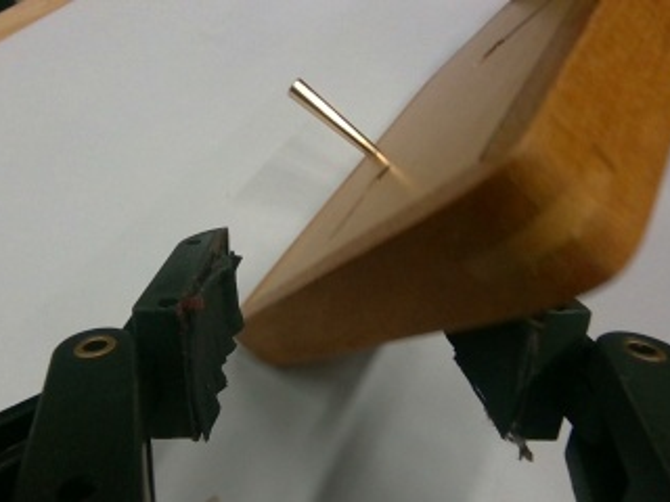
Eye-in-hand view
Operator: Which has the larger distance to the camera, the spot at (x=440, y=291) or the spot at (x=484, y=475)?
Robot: The spot at (x=484, y=475)
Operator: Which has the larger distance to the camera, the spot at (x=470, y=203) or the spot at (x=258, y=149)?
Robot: The spot at (x=258, y=149)
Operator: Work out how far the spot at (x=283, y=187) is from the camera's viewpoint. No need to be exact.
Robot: 20 cm
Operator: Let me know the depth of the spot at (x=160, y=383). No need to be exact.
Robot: 7 cm
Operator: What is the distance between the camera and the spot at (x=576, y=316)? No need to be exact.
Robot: 8 cm
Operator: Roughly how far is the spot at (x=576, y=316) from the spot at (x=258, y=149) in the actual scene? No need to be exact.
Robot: 17 cm
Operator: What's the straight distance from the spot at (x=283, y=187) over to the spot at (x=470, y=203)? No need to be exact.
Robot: 14 cm
